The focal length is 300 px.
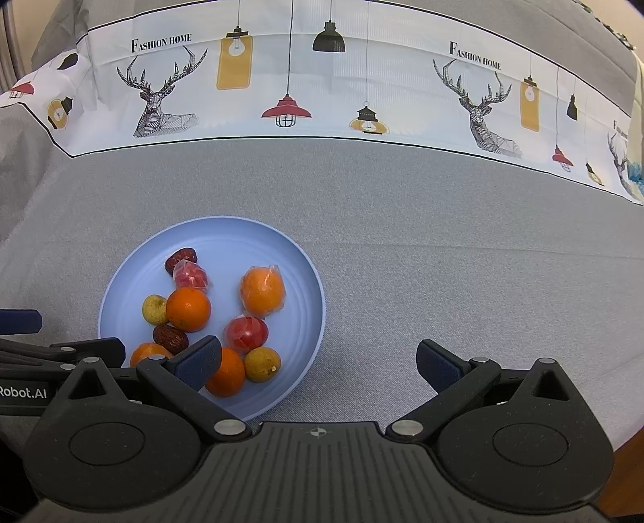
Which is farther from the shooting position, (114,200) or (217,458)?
(114,200)

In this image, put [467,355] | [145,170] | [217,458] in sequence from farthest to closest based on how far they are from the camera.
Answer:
1. [145,170]
2. [467,355]
3. [217,458]

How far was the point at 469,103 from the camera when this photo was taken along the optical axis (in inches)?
18.76

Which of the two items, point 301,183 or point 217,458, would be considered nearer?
point 217,458

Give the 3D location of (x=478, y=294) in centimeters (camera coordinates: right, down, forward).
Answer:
(16.7, 2.6, 28.5)

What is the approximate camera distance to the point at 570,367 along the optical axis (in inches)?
9.18

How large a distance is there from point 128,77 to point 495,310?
28.38 inches

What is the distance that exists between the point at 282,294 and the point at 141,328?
0.134 meters

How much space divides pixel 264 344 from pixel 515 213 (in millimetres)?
389

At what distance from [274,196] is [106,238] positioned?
0.216 meters

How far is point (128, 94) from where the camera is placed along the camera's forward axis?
43.5 cm

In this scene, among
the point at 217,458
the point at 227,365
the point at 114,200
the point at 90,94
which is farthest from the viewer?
the point at 90,94

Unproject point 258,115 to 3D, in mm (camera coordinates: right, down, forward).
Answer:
(-104, -258, 451)

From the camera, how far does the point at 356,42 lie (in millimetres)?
426

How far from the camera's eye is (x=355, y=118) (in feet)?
1.527

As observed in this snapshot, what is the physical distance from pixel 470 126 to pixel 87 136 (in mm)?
750

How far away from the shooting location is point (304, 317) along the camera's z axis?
0.248 metres

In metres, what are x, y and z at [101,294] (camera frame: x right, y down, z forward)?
(-0.226, 0.026, 0.251)

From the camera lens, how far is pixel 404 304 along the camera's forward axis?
0.275m

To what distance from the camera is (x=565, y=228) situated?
370mm

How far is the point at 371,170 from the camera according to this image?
0.392m

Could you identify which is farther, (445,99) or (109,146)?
(445,99)

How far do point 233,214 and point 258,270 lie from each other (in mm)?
120
